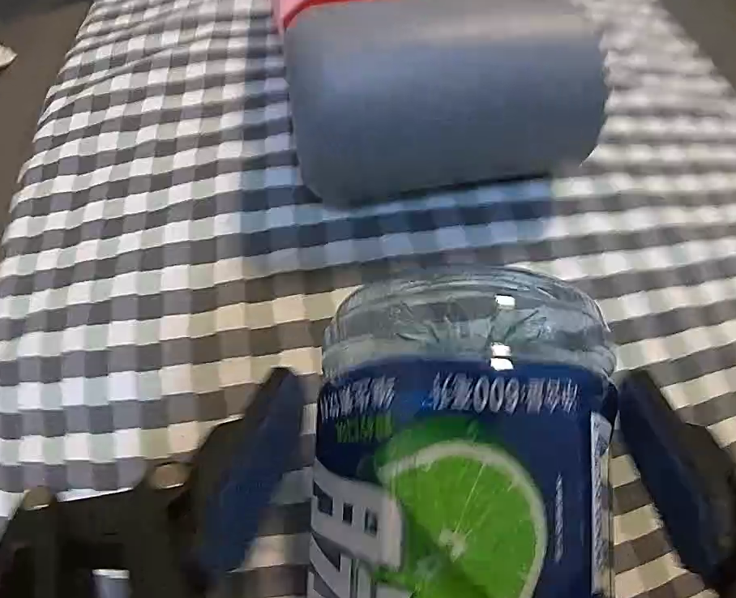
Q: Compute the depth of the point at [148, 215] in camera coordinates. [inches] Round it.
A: 7 inches.
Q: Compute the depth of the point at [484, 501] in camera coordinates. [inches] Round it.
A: 3 inches.
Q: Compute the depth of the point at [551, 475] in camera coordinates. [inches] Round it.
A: 3 inches.
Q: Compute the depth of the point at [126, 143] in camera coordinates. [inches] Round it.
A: 8 inches.
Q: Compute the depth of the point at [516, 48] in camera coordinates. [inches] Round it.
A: 5 inches.
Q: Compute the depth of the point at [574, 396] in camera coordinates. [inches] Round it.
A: 3 inches.
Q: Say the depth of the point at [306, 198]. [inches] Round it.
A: 7 inches.
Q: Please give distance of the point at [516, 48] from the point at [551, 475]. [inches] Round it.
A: Somewhere around 5 inches.
